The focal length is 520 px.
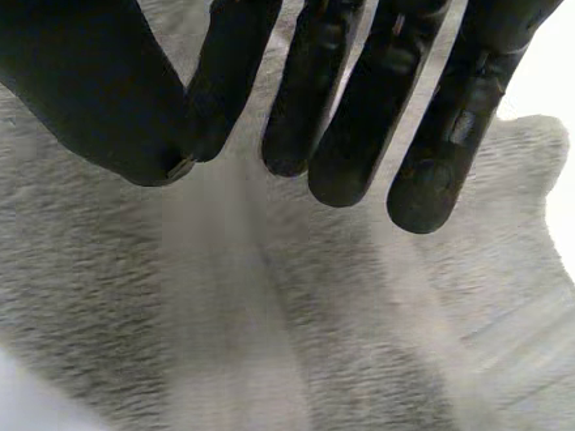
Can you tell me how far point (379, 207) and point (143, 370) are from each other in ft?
0.42

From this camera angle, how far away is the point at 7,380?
126 millimetres

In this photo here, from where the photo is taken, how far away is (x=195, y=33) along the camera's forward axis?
209 millimetres

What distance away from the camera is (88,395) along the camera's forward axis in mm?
133

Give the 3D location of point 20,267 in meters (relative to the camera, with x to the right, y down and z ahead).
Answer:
(-0.074, 0.014, 0.139)

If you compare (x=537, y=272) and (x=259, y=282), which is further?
(x=537, y=272)

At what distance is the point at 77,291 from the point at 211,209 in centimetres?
5.4

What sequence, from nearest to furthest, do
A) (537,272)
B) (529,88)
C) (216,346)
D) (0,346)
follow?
(0,346) < (216,346) < (537,272) < (529,88)

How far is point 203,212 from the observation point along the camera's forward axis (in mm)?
177

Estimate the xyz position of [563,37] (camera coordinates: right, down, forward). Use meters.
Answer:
(0.248, -0.161, 0.473)

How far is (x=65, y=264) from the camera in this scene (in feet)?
0.48

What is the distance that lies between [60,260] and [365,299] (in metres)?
0.11

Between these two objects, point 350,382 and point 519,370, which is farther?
point 519,370

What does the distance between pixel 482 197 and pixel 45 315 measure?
22.2cm

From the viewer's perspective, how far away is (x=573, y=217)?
31.9 centimetres

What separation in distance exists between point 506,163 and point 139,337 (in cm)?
24.0

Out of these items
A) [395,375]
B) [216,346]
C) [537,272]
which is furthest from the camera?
[537,272]

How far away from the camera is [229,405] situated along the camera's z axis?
15.2cm

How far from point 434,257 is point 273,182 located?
84 millimetres

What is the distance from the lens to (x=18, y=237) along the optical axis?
142mm

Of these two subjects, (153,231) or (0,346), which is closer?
(0,346)

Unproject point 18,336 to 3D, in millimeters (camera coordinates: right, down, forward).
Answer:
(-71, 32, 132)

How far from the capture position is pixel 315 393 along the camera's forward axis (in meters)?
0.17
